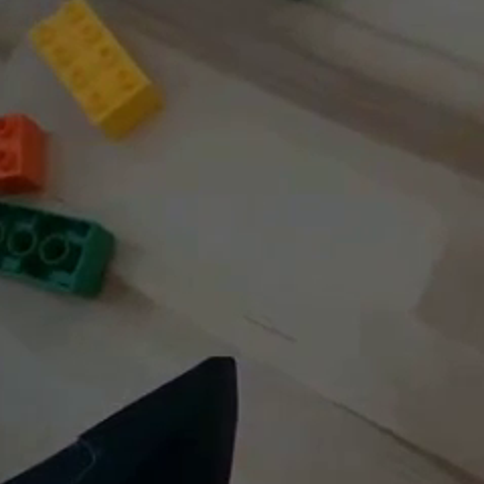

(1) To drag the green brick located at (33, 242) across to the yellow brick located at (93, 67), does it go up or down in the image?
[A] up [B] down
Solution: [A]
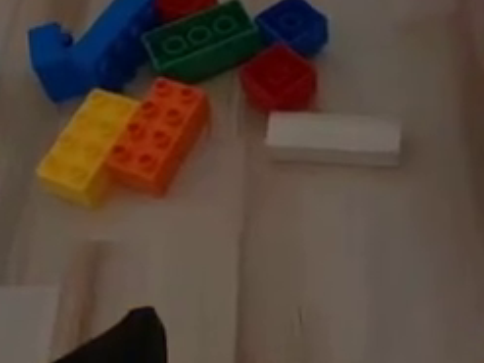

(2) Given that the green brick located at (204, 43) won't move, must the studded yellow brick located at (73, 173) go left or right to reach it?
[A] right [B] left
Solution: [A]
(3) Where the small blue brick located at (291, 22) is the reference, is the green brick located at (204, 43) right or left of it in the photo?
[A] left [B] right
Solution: [A]
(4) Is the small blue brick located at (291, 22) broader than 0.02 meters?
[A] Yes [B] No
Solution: [A]
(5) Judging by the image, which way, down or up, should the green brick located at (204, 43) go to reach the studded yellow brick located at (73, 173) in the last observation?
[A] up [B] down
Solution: [B]
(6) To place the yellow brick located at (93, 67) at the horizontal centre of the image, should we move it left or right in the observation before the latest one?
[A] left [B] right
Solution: [B]
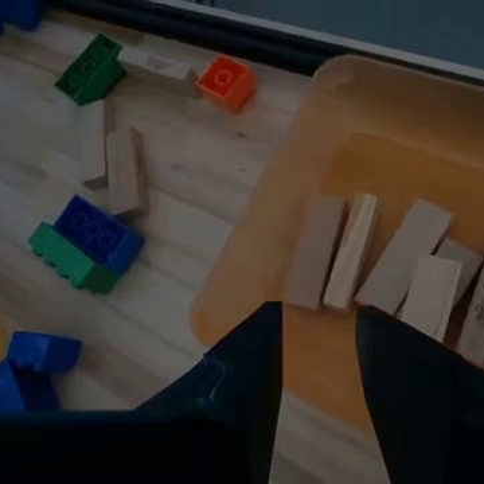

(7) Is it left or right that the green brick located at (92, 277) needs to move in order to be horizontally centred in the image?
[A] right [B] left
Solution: [A]
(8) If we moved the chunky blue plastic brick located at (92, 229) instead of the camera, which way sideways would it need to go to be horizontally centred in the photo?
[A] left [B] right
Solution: [B]
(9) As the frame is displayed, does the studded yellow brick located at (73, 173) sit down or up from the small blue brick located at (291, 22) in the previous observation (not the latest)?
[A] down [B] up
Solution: [A]
